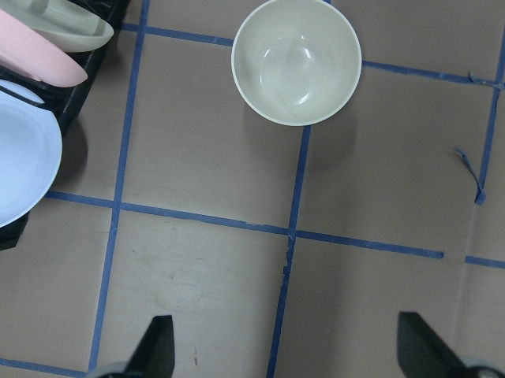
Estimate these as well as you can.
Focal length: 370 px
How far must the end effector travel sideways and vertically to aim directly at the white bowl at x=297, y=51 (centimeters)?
4.1 centimetres right, then 20.3 centimetres up
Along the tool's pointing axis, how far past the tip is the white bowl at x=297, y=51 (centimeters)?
34.6 centimetres
